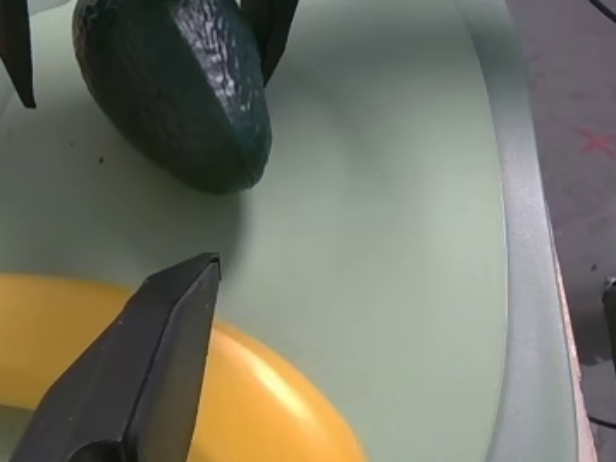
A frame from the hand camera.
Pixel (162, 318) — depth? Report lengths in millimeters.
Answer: 100 mm
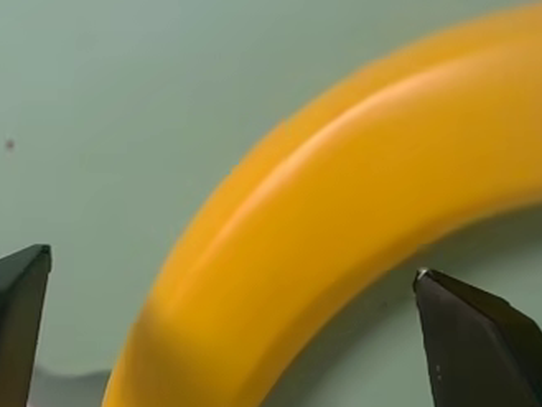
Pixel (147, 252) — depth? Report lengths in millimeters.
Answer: 169 mm
